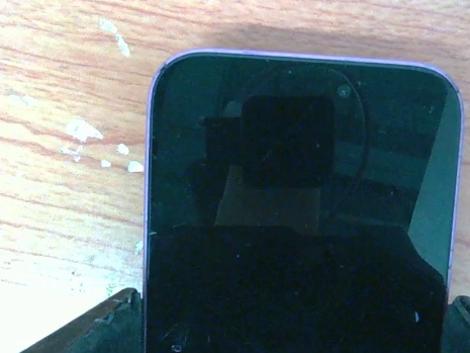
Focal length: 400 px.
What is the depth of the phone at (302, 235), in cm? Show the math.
Physical size ≈ 7.0 cm
Opposite edges: (145, 233), (452, 238)
Size in pixels = √((452 − 145)² + (238 − 233)²) = 307 px
Distance from the camera = focal length × physical size / size in pixels = 400 × 7.0 / 307 = 9.1 cm
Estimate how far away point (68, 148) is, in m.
0.101
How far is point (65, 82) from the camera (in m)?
0.101
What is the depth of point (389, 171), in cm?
8.9
